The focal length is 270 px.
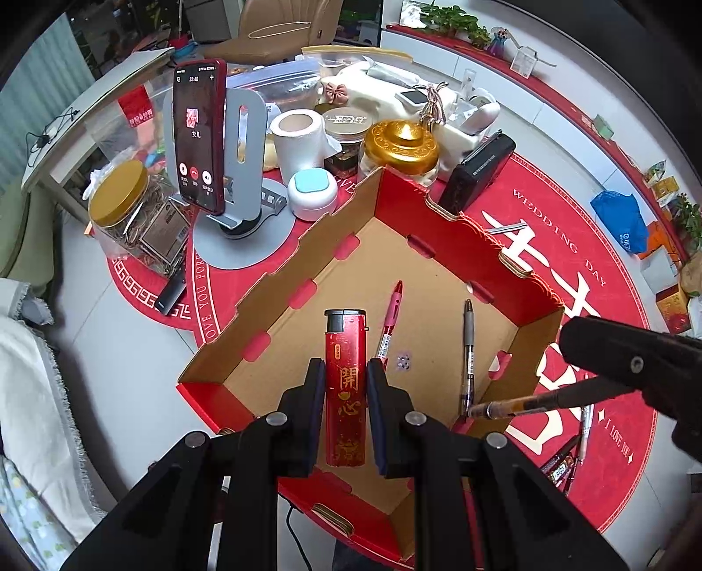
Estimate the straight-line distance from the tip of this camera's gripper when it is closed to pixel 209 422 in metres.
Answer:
0.128

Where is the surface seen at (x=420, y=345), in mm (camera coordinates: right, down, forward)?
(83, 49, 283)

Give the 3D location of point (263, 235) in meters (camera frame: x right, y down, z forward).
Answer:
(-0.103, -0.082, 0.326)

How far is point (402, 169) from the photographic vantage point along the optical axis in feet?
0.870

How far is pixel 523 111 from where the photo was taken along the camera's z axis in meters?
0.998

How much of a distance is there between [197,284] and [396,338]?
25.3 centimetres

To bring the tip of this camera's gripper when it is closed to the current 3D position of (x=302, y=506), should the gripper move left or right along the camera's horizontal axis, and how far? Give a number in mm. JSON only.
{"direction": "left", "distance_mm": 31}

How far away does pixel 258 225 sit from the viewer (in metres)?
0.326

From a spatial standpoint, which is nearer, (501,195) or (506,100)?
(501,195)

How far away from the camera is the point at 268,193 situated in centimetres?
29.3

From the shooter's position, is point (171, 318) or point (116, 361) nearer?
point (171, 318)

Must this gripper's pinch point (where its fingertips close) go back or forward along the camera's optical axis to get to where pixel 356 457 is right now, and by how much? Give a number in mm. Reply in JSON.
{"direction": "back", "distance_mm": 19}

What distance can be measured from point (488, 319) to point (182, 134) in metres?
0.395

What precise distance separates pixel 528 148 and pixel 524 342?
137.0 centimetres

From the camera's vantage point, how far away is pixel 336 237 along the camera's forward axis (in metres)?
0.284

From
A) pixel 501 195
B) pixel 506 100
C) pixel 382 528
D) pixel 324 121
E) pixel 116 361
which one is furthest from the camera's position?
pixel 506 100

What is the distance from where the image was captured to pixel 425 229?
11.40 inches

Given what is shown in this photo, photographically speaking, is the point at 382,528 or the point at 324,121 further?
the point at 324,121

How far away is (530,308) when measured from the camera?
0.823 ft

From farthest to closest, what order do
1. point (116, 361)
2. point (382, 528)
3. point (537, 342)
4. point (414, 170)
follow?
point (116, 361) > point (414, 170) > point (537, 342) > point (382, 528)

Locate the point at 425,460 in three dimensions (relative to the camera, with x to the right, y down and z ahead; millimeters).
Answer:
(22, 43, 60)

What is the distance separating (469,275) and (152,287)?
1.628 ft

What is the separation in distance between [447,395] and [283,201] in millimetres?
302

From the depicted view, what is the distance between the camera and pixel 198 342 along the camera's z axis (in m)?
0.285

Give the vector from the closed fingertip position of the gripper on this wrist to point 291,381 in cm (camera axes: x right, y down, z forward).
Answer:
(-5.5, 5.1, 14.0)

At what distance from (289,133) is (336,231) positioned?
129 mm

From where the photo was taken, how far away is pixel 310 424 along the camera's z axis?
0.079m
